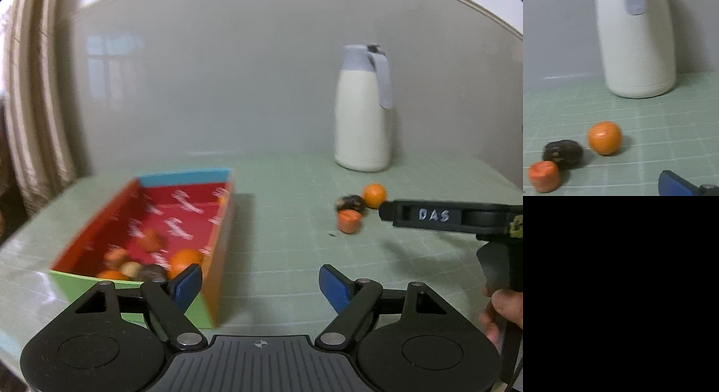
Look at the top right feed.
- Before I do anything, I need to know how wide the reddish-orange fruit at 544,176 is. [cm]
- Just about 3.1 cm.
